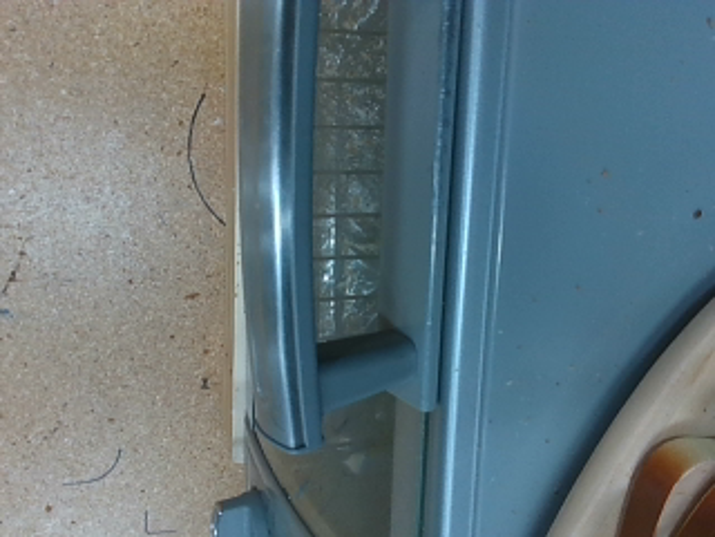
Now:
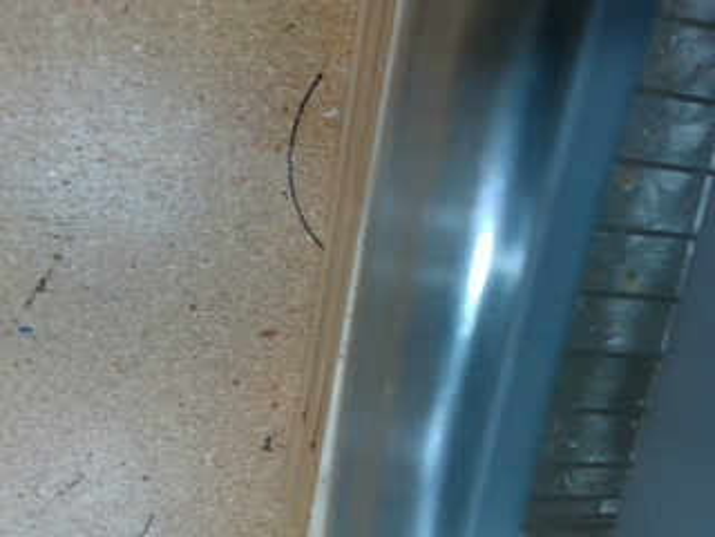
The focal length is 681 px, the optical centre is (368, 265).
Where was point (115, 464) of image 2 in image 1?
[85, 411]
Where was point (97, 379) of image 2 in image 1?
[63, 344]
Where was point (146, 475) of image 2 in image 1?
[111, 417]
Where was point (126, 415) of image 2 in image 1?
[89, 370]
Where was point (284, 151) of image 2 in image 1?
[184, 154]
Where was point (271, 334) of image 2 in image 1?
[195, 296]
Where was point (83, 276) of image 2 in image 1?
[43, 266]
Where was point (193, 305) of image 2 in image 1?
[130, 279]
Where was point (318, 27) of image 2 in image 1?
[196, 61]
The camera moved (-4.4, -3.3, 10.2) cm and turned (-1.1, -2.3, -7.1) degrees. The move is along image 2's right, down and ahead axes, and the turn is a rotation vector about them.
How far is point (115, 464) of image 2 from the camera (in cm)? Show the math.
Same point in image 1: (85, 411)
Lens distortion: small
Corrected for the turn = (85, 411) rotated by (1.1, 2.3, 7.1) degrees = (103, 362)
Disparity in y = 362 - 464 = -102 px
Pixels from centre = 362 - 265 = 97 px
Depth = (focal length * move down - pixels from centre * move ahead) / disparity = (681 * (-3.3) - 97 * 10.2) / (-102) = (-2247.3 - 989.4) / (-102) = -3236.7 / (-102) = 31.7 cm
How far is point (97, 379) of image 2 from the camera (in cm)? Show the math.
Same point in image 1: (63, 344)
Lens distortion: small
Corrected for the turn = (63, 344) rotated by (1.1, 2.3, 7.1) degrees = (89, 294)
Disparity in y = 294 - 379 = -85 px
Pixels from centre = 294 - 265 = 29 px
Depth = (focal length * move down - pixels from centre * move ahead) / disparity = (681 * (-3.3) - 29 * 10.2) / (-85) = (-2247.3 - 295.8) / (-85) = -2543.1 / (-85) = 29.9 cm
